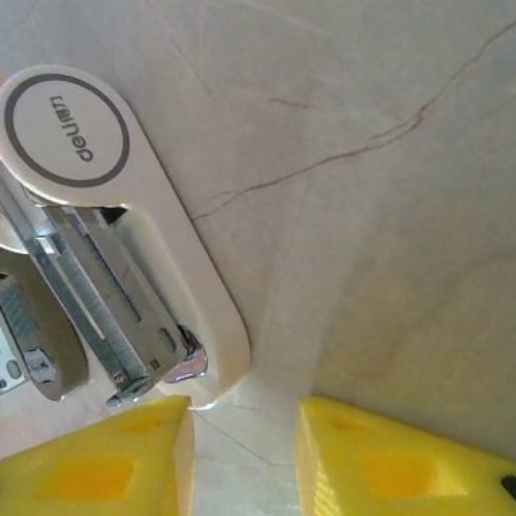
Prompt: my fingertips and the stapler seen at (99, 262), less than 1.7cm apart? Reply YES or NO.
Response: NO

